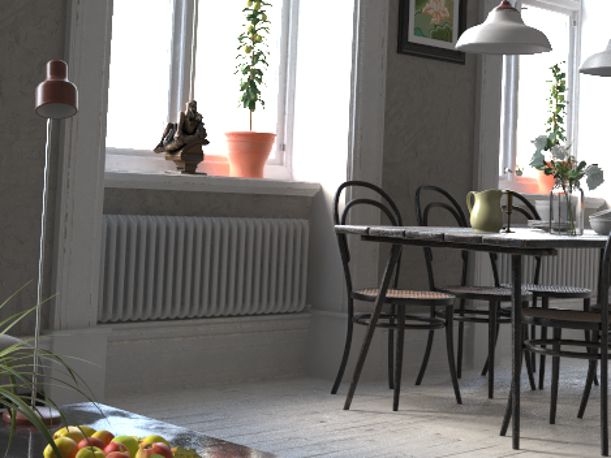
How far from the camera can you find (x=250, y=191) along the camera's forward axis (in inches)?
203

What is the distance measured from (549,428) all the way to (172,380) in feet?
5.06

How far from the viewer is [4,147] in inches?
160

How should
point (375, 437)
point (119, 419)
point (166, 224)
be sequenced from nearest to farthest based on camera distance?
point (119, 419)
point (375, 437)
point (166, 224)

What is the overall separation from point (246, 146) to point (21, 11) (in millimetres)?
1367

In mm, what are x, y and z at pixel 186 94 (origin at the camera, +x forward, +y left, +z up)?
(5094, 529, 600)

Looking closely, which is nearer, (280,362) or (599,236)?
(599,236)

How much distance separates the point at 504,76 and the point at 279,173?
1.95 meters

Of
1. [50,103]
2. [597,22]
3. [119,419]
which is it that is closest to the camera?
[50,103]

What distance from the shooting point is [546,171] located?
15.3 ft

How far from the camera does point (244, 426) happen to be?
13.9ft

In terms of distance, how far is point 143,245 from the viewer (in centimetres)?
465

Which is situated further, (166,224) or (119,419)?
(166,224)

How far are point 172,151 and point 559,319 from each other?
5.79ft

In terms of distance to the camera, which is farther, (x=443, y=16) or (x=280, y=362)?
(x=443, y=16)

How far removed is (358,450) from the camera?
3.94 metres

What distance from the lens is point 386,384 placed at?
5321 millimetres

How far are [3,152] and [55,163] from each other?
22cm

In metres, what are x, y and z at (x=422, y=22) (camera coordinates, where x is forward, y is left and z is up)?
(5.64, -0.58, 1.02)

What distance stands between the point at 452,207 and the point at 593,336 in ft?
4.38

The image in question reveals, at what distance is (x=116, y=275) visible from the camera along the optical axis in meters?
4.62

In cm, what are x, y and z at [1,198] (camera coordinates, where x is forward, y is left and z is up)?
(406, 108, 11)

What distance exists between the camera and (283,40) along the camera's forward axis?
5.53m
